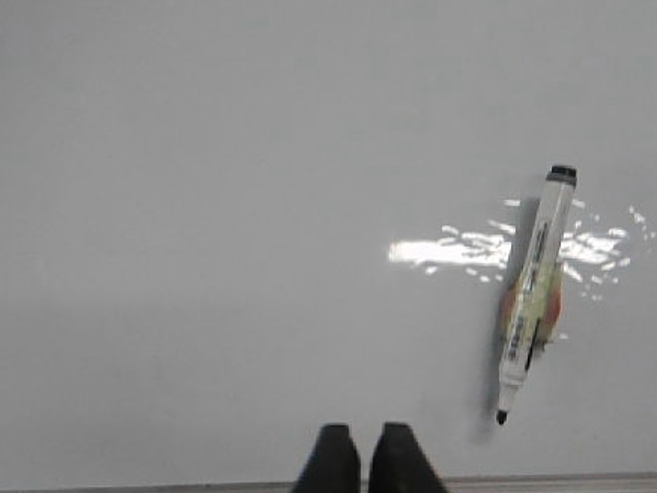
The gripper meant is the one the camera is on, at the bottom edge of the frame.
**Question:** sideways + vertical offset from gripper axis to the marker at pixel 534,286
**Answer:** You'd move 8.8 centimeters to the right and 6.7 centimeters down.

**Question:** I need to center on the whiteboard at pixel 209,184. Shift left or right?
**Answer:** The whiteboard at pixel 209,184? left.

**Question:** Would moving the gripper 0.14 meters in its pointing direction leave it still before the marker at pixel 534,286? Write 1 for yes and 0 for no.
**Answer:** 1

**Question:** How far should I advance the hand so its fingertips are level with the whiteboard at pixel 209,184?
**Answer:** Approximately 28.9 centimeters.

